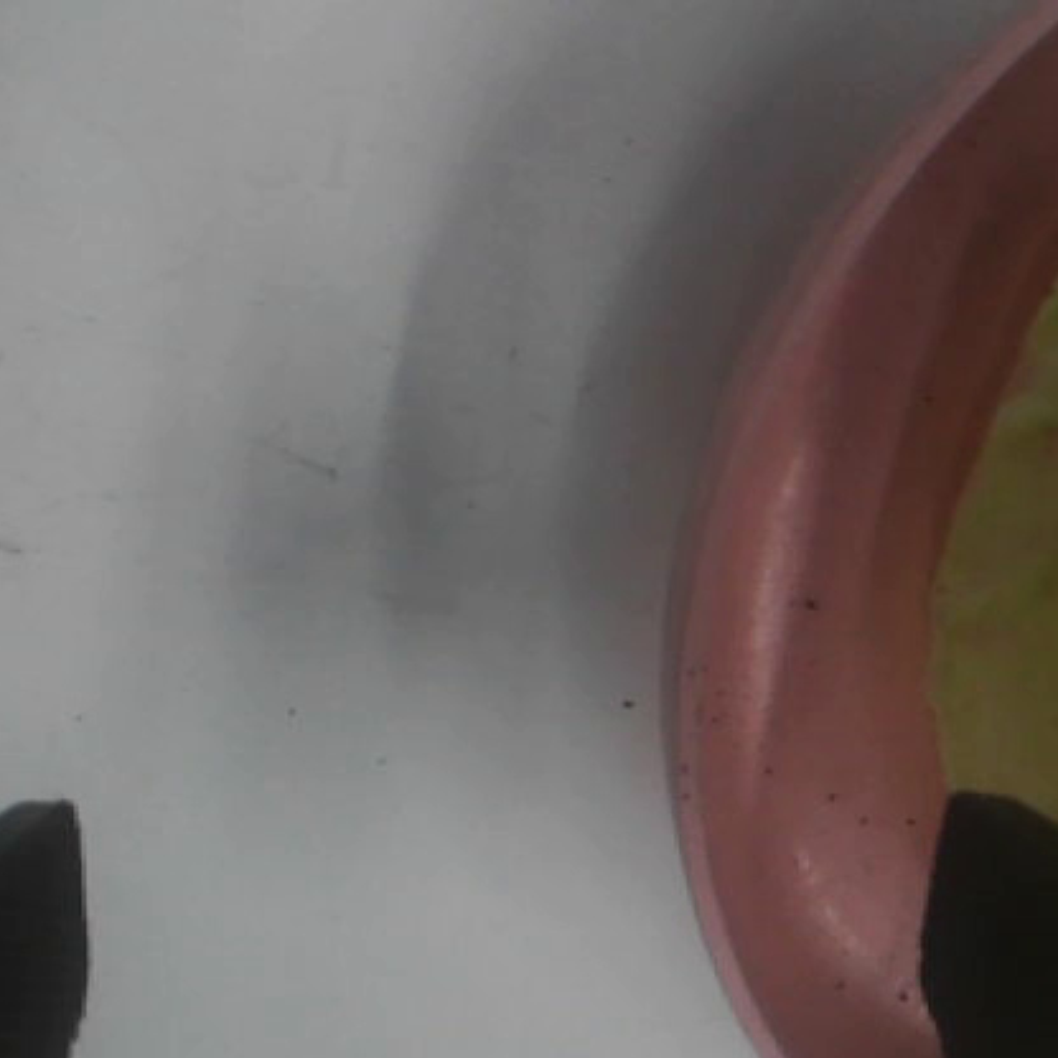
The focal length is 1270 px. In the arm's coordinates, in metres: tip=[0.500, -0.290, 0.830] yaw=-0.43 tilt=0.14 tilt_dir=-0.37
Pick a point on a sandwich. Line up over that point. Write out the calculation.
Sandwich: at (1046, 507)
Spot straight below the gripper: (431, 596)
Gap right in the image ≈ 0.080 m
Gap up in the image ≈ 0.020 m
Image right, in the arm's axes = (cos(yaw), sin(yaw)) = (cos(-0.43), sin(-0.43)) = (0.909, -0.417)
Image up, in the arm's axes = (-sin(yaw), cos(yaw)) = (0.417, 0.909)
Move = gap right × image right + gap up × image up = 0.080 × (0.909, -0.417) + 0.020 × (0.417, 0.909) = (0.081, -0.015) m
Target = tip + move = (0.500, -0.290) + (0.081, -0.015) = (0.581, -0.305) m
Length of the move = √(0.081² + (-0.015)²) = 0.082 m
Already lined up (within 0.02 m)? 0.082 ≥ 0.02, so no
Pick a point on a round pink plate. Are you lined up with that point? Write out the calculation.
Round pink plate: at (787, 665)
Spot straight below the gripper: (431, 596)
Gap right in the image ≈ 0.054 m
Gap up in the image ≈ -0.010 m
Image right, in the arm's axes = (cos(yaw), sin(yaw)) = (cos(-0.43), sin(-0.43)) = (0.909, -0.417)
Image up, in the arm's axes = (-sin(yaw), cos(yaw)) = (0.417, 0.909)
Move = gap right × image right + gap up × image up = 0.054 × (0.909, -0.417) + (-0.010) × (0.417, 0.909) = (0.045, -0.032) m
Target = tip + move = (0.500, -0.290) + (0.045, -0.032) = (0.545, -0.322) m
Length of the move = √(0.045² + (-0.032)²) = 0.055 m
Lined up (within 0.02 m)? 0.055 ≥ 0.02, so no
